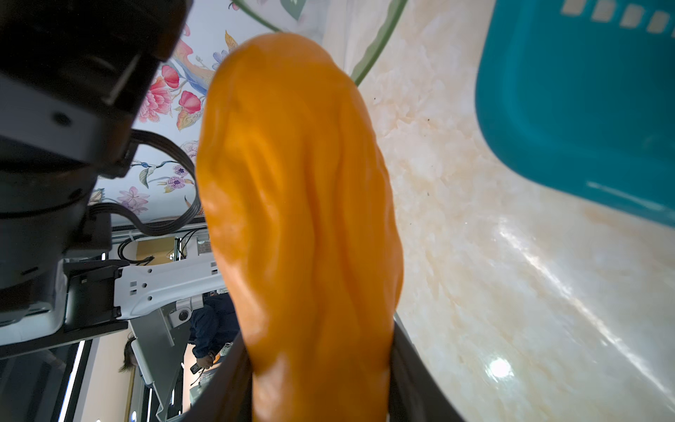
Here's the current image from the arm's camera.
What's the camera's distance to the spot at x=241, y=350?
[A] 69 mm [B] 174 mm [C] 43 mm [D] 109 mm
A
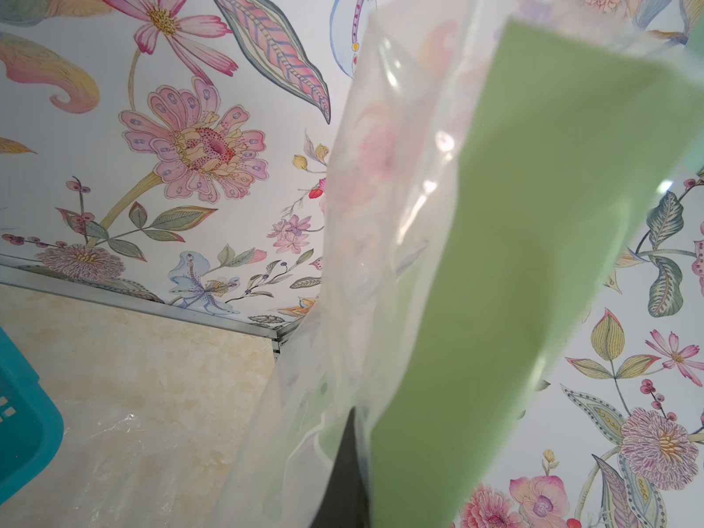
What's the camera's distance to the spot at x=184, y=490?
[A] 441 mm [B] 278 mm
A
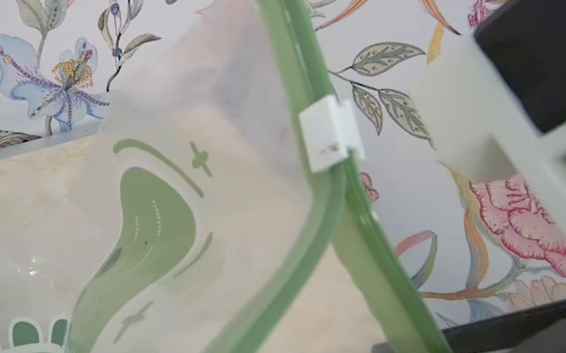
What's the camera's distance to the spot at x=48, y=45?
[A] 484 mm [B] 236 mm [C] 115 mm [D] 56 mm
A
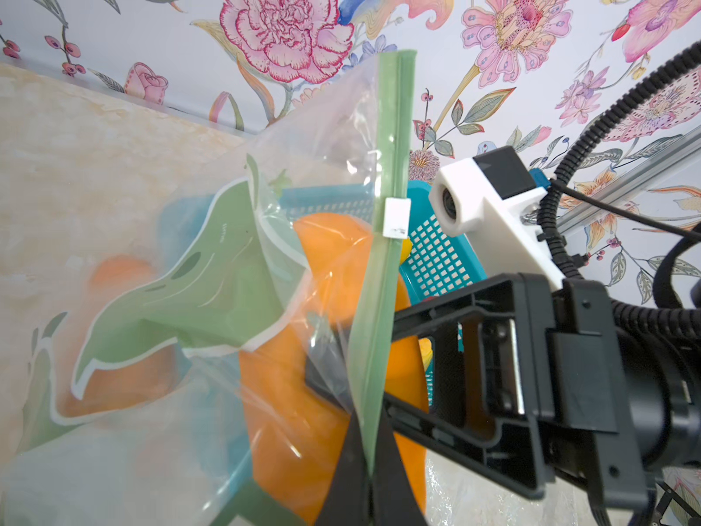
What's the camera's distance to the spot at x=197, y=48?
[A] 389 mm [B] 1079 mm [C] 647 mm [D] 233 mm
A
